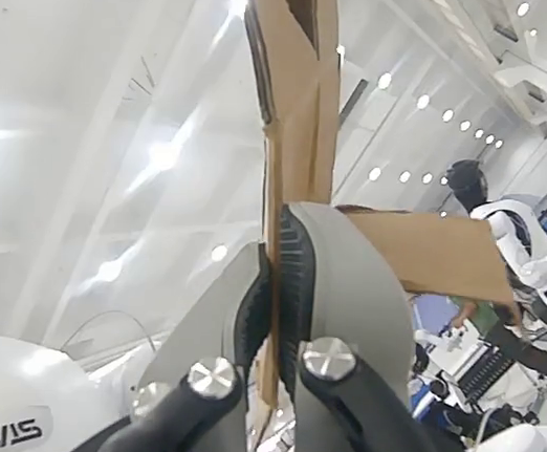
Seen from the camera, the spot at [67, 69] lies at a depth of 4.1 m.
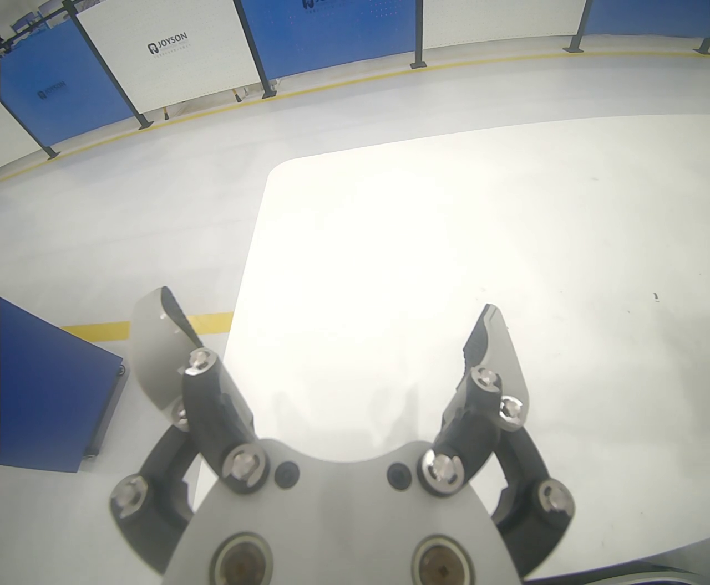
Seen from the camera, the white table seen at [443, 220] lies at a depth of 0.4 m.
